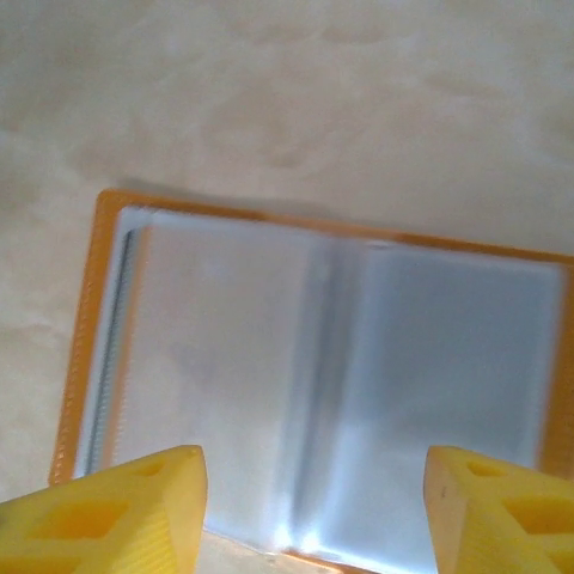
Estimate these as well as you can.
Query: How far is it from the fingertips to the card holder seen at (337,383)? Tell me briefly.
Result: Close to 4.5 cm.
